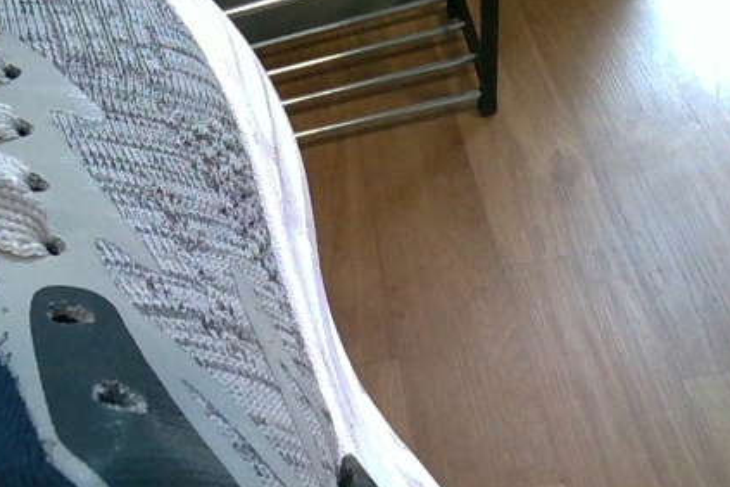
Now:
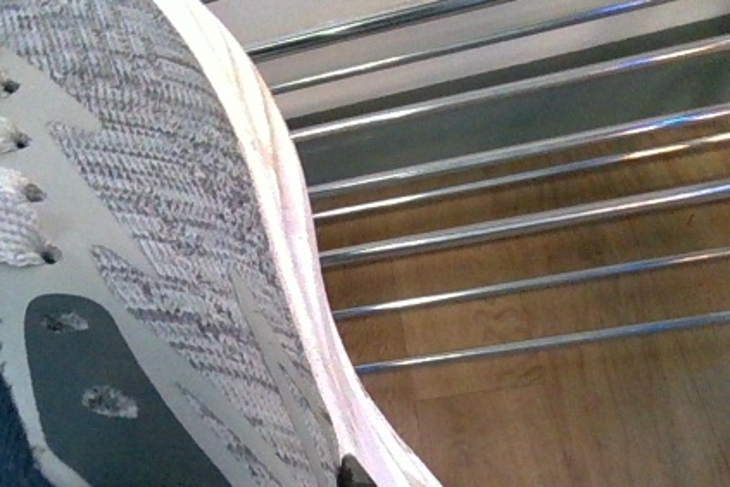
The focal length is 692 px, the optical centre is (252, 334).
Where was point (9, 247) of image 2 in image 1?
[14, 237]
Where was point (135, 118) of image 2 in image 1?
[138, 108]
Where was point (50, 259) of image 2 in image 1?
[55, 251]
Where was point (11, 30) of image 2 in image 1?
[13, 14]
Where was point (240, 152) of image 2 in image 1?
[243, 145]
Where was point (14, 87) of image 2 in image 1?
[16, 73]
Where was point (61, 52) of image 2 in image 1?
[64, 39]
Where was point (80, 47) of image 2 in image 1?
[83, 34]
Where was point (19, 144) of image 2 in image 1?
[21, 131]
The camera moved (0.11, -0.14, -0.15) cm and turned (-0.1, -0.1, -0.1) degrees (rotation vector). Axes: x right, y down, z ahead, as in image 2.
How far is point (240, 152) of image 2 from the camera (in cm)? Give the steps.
In image 1: (243, 145)
Lens distortion: small
Corrected for the turn = (243, 145) rotated by (0.1, 0.1, 0.1) degrees = (245, 144)
Shift in y = 144 - 152 = -8 px, too small to triangulate
Depth: about 11.8 cm
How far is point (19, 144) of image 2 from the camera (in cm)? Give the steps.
In image 1: (21, 131)
Lens distortion: small
Corrected for the turn = (21, 131) rotated by (0.1, 0.1, 0.1) degrees = (23, 129)
Shift in y = 129 - 144 = -15 px
Pixels from centre = 129 - 334 = -205 px
Depth = (focal length * move down - pixels from centre * move ahead) / shift = (692 * (-0.14) - (-205) * (-0.15)) / (-15) = (-96.88 - 30.75) / (-15) = -127.63 / (-15) = 8.5 cm
